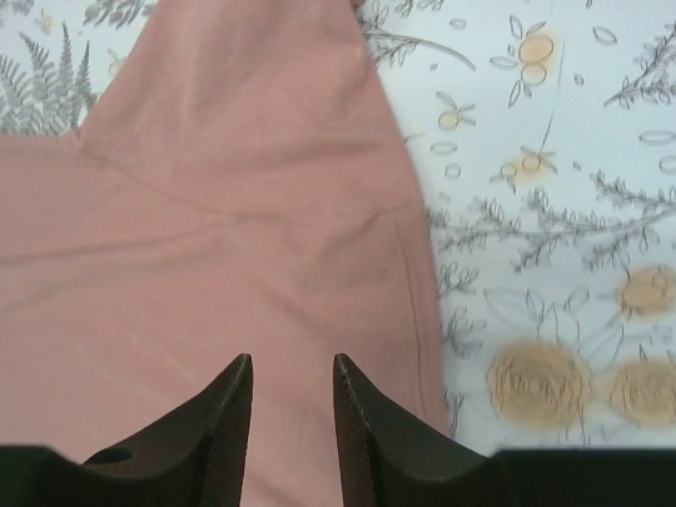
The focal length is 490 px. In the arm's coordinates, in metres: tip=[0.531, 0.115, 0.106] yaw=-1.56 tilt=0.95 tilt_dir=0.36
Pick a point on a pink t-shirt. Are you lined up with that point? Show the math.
Pink t-shirt: pixel (229, 208)
Spot straight below the gripper: (380, 342)
Offset right in the picture: about -0.082 m
Offset up in the picture: about 0.070 m
Picture right, in the arm's axes = (cos(yaw), sin(yaw)) = (cos(-1.56), sin(-1.56)) = (0.011, -1.000)
Picture up, in the arm's axes = (-sin(yaw), cos(yaw)) = (1.000, 0.011)
Move = offset right * picture right + offset up * picture up = -0.082 * (0.011, -1.000) + 0.070 * (1.000, 0.011) = (0.069, 0.083) m
Goal = tip + move = (0.531, 0.115) + (0.069, 0.083) = (0.600, 0.198) m
Distance to move = sqrt(0.069^2 + 0.083^2) = 0.108 m
Lined up (within 0.02 m)? 0.108 >= 0.02, so no
